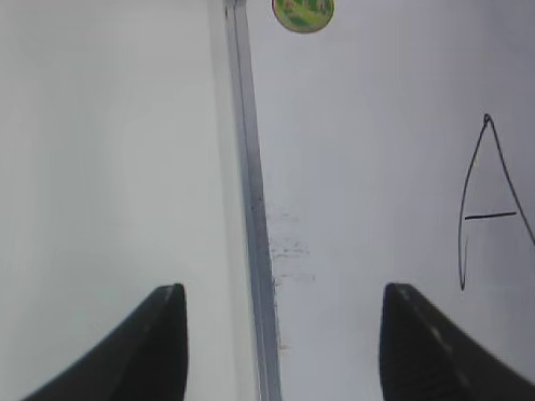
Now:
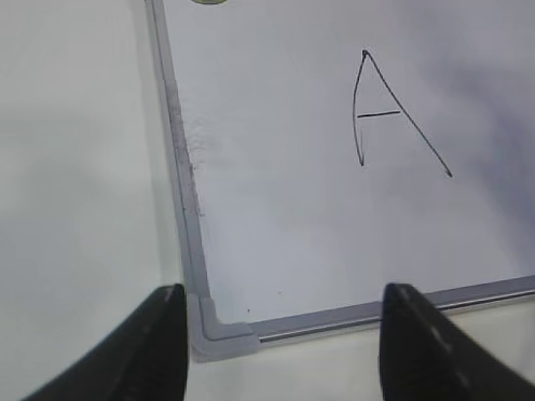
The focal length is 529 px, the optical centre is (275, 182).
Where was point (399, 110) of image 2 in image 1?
[516, 210]
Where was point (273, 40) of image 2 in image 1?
[377, 94]
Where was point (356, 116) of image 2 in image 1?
[463, 218]
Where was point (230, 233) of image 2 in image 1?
[311, 370]
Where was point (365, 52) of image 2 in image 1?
[486, 117]
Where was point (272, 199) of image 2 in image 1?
[358, 329]
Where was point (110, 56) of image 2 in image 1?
[183, 107]
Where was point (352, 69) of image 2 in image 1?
[468, 144]
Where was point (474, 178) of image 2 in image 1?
out of view
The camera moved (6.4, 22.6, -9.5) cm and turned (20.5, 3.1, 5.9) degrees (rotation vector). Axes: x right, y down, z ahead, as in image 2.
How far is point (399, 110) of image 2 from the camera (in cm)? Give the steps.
In image 1: (516, 210)
Lens distortion: small
Without the rotation = (516, 210) rotated by (-20.5, -3.1, -5.9) degrees = (511, 383)
Disparity in y = 383 − 110 = 273 px
Pixels from centre = 383 − 182 = 201 px
Depth = (focal length × move down − pixels from centre × move ahead) / disparity = (529 × 22.6 − 201 × (-9.5)) / 273 = (11955.4 − (-1909.5)) / 273 = 13864.9 / 273 = 50.8 cm
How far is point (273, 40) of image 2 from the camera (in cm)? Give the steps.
In image 1: (377, 94)
Lens distortion: small
Without the rotation = (377, 94) rotated by (-20.5, -3.1, -5.9) degrees = (348, 276)
Disparity in y = 276 − 40 = 236 px
Pixels from centre = 276 − 182 = 94 px
Depth = (focal length × move down − pixels from centre × move ahead) / disparity = (529 × 22.6 − 94 × (-9.5)) / 236 = (11955.4 − (-893)) / 236 = 12848.4 / 236 = 54.4 cm
